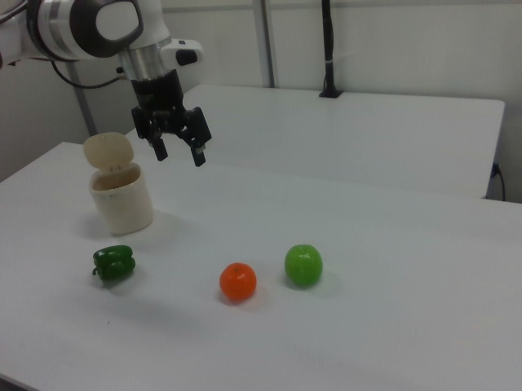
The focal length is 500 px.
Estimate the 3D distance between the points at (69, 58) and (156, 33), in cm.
13.1
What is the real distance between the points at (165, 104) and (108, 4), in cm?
18.5
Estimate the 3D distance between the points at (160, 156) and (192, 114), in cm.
14.3
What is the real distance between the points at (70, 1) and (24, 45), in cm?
11.2
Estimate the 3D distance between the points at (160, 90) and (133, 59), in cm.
6.2
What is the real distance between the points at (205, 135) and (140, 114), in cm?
13.4
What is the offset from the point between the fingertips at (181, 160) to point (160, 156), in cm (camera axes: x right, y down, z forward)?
-4.1, -0.8, 1.5
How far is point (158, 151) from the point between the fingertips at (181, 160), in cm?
4.7
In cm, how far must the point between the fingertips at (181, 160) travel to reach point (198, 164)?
5.1
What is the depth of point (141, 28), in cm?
71.7
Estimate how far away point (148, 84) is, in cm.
78.2
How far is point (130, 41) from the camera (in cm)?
71.0
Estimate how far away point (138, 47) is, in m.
0.746
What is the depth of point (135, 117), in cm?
87.4
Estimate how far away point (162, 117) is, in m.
0.837
